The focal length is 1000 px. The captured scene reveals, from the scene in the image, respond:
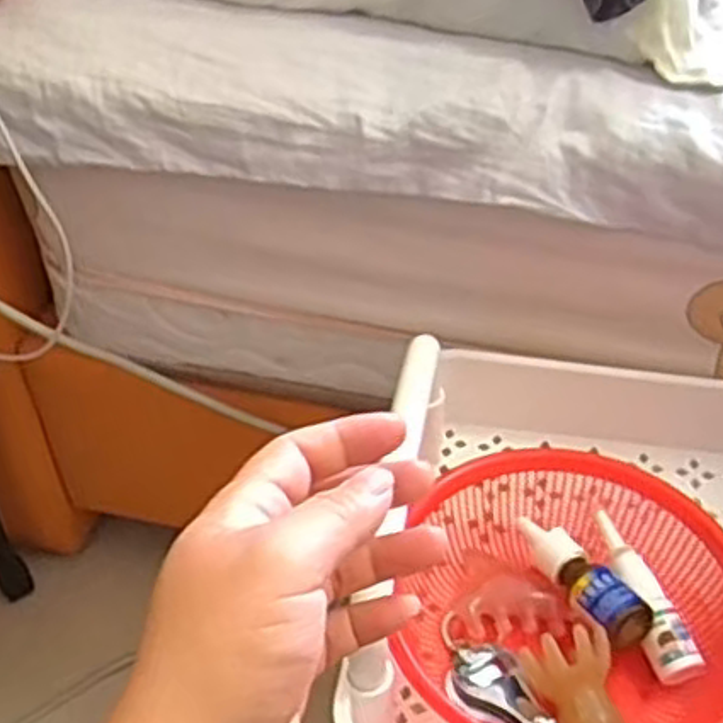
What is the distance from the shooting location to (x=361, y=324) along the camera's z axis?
0.675 m

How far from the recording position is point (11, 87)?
0.592 metres

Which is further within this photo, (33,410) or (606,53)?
(33,410)

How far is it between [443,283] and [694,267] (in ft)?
0.509

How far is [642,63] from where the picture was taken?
1.804ft

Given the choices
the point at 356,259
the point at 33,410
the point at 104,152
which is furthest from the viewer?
the point at 33,410

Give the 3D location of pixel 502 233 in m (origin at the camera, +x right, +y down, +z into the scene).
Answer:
(0.085, -0.077, 0.606)

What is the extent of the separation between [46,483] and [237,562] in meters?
0.655

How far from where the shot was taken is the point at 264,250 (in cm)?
67.2

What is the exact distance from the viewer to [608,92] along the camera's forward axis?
54.0 cm

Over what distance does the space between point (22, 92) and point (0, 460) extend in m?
0.366

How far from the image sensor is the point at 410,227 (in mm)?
630

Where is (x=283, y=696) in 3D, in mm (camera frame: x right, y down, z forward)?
(-21, 88, 262)

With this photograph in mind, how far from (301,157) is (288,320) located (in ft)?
0.524

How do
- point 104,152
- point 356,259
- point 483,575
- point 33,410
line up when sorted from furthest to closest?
point 33,410 > point 356,259 > point 104,152 > point 483,575

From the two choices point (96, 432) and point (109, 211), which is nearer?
point (109, 211)

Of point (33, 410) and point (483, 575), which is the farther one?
point (33, 410)

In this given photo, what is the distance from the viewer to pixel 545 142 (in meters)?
0.538

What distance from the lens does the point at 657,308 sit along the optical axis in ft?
1.942

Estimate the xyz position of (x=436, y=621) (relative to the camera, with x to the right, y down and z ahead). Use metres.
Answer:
(0.039, 0.136, 0.523)

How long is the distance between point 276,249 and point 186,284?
75mm

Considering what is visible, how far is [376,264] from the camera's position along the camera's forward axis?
2.137 feet

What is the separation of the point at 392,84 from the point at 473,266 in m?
0.129
